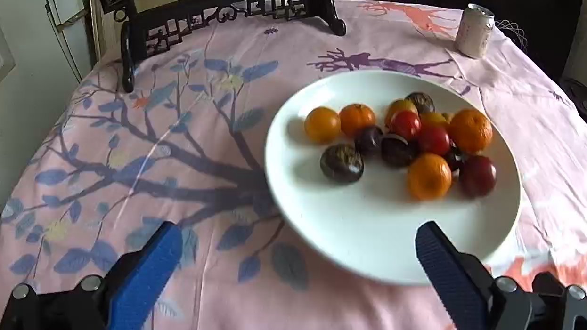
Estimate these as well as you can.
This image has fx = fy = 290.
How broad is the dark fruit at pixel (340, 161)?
Roughly 3.9 centimeters.
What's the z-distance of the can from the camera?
Roughly 40.2 centimeters.
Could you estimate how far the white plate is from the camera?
Roughly 23.1 centimeters.
